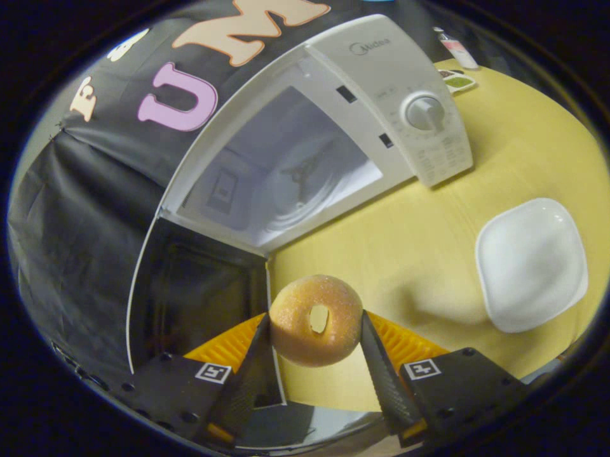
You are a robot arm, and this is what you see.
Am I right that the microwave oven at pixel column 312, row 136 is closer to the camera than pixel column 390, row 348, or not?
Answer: no
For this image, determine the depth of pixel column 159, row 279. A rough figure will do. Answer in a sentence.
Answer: Seen from the camera, pixel column 159, row 279 lies at a depth of 0.22 metres.
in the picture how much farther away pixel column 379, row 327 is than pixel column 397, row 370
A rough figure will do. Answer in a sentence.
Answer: Relative to pixel column 397, row 370, pixel column 379, row 327 is further back by 0.04 metres.
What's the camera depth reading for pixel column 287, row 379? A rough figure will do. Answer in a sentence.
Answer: Pixel column 287, row 379 has a depth from the camera of 0.27 metres.
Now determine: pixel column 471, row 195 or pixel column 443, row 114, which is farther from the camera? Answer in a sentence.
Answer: Out of pixel column 471, row 195 and pixel column 443, row 114, the one further from the camera is pixel column 471, row 195.
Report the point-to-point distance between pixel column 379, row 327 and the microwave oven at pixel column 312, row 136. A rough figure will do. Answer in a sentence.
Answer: A straight line from pixel column 379, row 327 to the microwave oven at pixel column 312, row 136 would be 0.42 metres long.
